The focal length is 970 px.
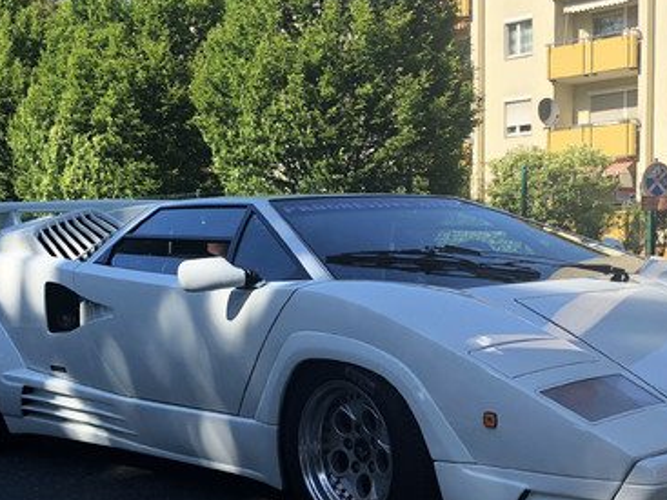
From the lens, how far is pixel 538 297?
11.0 feet

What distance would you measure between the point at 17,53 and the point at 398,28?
15127 millimetres

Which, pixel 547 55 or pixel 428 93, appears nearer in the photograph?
pixel 428 93

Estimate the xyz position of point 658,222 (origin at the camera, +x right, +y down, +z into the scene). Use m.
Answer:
(5.83, -0.49, 16.98)

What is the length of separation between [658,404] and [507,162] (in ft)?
64.2

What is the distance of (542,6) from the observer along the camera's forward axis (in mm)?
32493

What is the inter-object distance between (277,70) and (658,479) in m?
14.7

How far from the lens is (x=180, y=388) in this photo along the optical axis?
157 inches

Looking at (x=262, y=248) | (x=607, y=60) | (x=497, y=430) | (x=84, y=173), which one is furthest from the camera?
(x=607, y=60)

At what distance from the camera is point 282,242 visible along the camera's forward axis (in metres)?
3.90

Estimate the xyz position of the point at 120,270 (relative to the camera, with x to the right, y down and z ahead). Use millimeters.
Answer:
(-954, 90, 4505)

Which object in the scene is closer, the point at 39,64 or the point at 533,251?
the point at 533,251

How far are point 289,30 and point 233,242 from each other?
13.4 meters

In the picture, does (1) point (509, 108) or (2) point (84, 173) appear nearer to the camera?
(2) point (84, 173)

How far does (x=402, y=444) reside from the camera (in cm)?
306

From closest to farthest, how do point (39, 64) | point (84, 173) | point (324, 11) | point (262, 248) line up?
1. point (262, 248)
2. point (324, 11)
3. point (84, 173)
4. point (39, 64)

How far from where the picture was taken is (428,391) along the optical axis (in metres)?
2.98

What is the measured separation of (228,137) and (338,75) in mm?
2529

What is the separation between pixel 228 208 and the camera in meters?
4.32

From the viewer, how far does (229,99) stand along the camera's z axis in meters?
17.7

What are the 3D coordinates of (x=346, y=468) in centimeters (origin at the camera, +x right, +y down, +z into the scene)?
(5, 76, 339)

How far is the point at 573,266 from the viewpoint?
391 centimetres

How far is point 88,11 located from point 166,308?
67.6 ft
